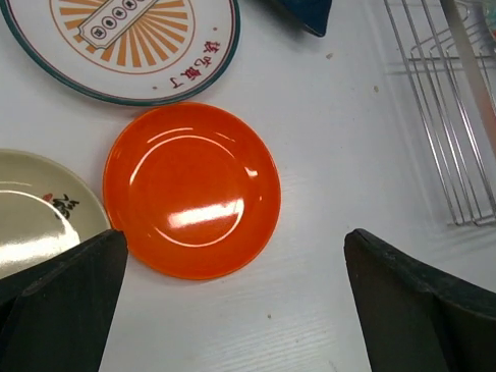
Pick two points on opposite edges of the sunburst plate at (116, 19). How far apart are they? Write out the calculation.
True span: about 19.0 cm
Edges: (8, 24), (238, 24)
Apparent span = 238 - 8 = 230 px
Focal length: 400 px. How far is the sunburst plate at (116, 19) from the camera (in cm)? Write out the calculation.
Depth = focal length * true span / apparent span = 400 * 19.0 / 230 = 33.0 cm
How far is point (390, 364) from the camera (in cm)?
10.6
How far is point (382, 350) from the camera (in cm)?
11.2
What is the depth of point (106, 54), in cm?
33.7
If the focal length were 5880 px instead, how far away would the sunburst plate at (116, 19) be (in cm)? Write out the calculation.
Depth = focal length * true span / apparent span = 5880 * 19.0 / 230 = 485.7 cm
